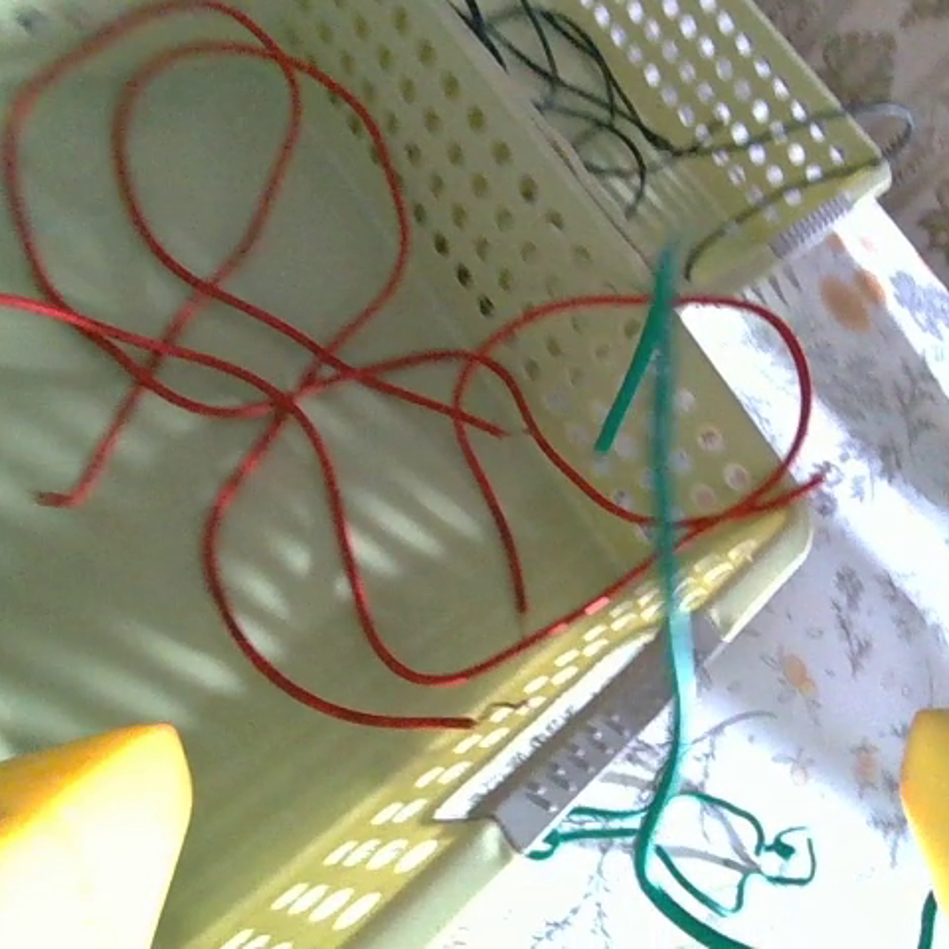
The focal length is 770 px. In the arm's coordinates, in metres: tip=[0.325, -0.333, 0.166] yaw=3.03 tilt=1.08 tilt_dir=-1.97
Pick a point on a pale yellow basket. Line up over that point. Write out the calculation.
Pale yellow basket: pixel (485, 833)
Going straight down, the gripper lands at: (286, 860)
Gap right in the image ≈ 0.021 m
Gap up in the image ≈ -0.001 m
Image right, in the arm's axes = (cos(yaw), sin(yaw)) = (cos(3.03), sin(3.03)) = (-0.994, 0.111)
Image up, in the arm's axes = (-sin(yaw), cos(yaw)) = (-0.111, -0.994)
Move = gap right * image right + gap up * image up = 0.021 * (-0.994, 0.111) + (-0.001) * (-0.111, -0.994) = (-0.021, 0.003) m
Target = tip + move = (0.325, -0.333) + (-0.021, 0.003) = (0.304, -0.330) m
Distance to move = sqrt((-0.021)^2 + 0.003^2) = 0.021 m
Lined up before the move (within 0.02 m)? 0.021 >= 0.02, so no
